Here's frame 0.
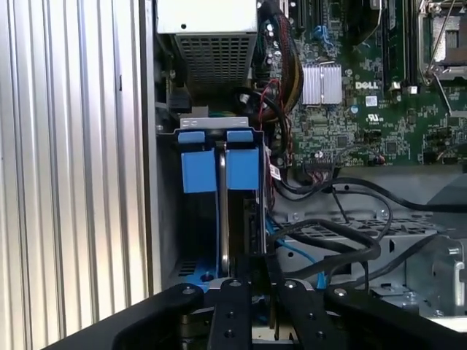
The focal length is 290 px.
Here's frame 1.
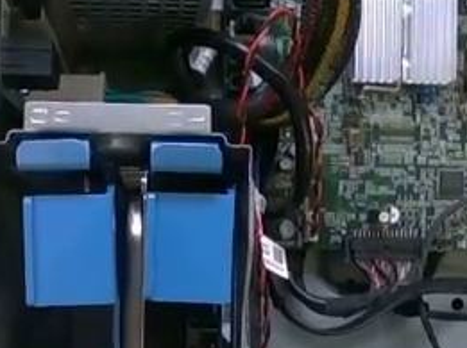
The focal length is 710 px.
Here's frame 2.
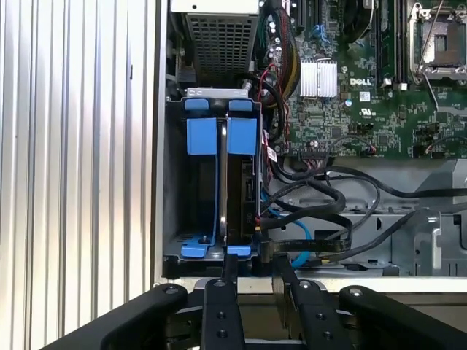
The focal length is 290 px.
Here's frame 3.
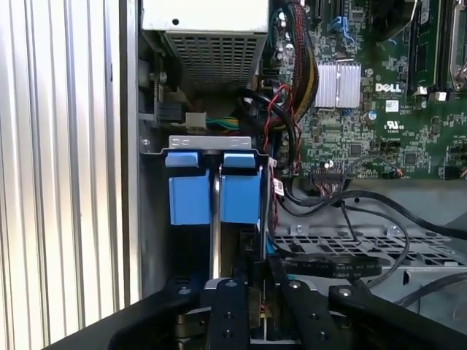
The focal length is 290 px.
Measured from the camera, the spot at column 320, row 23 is 282 millimeters away.
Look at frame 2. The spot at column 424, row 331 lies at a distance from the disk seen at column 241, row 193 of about 142 millimeters.
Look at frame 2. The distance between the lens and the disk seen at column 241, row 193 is 212 millimeters.
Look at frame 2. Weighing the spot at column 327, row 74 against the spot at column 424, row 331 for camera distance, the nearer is the spot at column 424, row 331.
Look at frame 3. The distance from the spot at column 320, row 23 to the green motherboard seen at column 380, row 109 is 105 millimeters.
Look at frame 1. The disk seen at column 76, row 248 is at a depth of 164 millimeters.
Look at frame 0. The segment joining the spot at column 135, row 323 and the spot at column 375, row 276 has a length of 223 millimeters.
